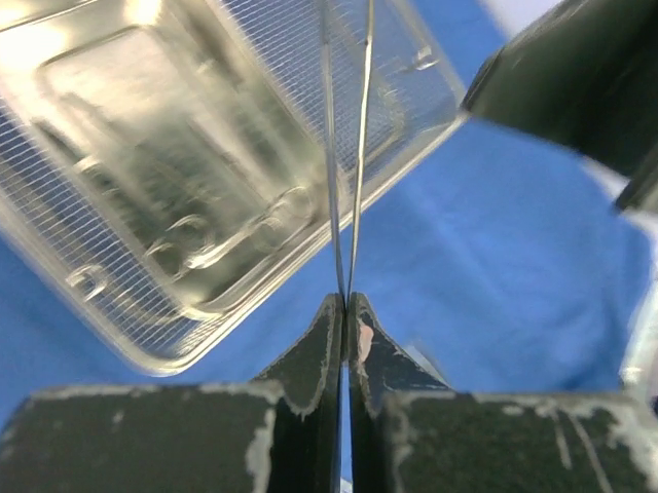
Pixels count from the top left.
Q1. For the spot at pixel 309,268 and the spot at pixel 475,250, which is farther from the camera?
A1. the spot at pixel 475,250

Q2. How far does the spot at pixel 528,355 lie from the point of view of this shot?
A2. 48.3 cm

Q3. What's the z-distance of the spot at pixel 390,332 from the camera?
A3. 40.5 cm

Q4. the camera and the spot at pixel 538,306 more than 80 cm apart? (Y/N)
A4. N

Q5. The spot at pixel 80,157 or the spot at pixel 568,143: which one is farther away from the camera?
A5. the spot at pixel 80,157

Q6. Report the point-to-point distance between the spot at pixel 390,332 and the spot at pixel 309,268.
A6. 9.7 cm

